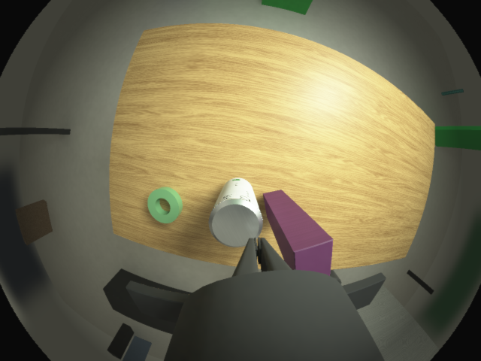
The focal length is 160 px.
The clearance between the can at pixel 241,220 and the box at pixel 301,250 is 0.017m.
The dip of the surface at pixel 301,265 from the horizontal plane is 0 deg.
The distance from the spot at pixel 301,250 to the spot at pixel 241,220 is 0.062m.
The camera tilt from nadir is 10 deg.
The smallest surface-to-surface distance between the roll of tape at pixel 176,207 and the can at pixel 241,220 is 0.078m.
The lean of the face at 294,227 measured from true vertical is 0 deg.
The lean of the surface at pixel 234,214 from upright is 90 deg.
